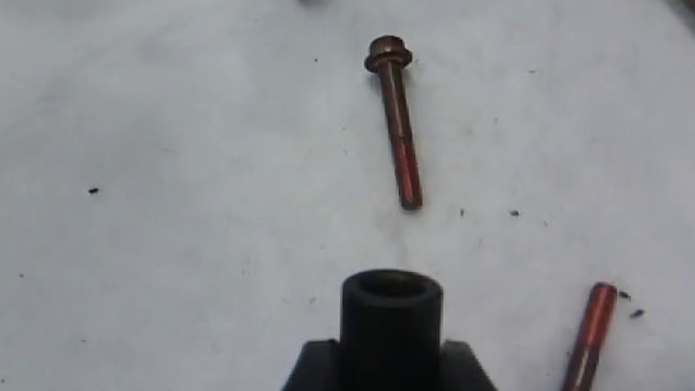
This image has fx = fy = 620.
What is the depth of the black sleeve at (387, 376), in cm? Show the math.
Real size ≈ 1.8 cm
Opposite edges: (339, 375), (438, 379)
Apparent size = sqrt((438 - 339)^2 + (379 - 375)^2) = 99 px
Depth = focal length * real size / apparent size = 620 * 1.8 / 99 = 11.3 cm
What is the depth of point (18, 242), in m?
0.256
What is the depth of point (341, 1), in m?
0.283
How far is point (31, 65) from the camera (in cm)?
27.6
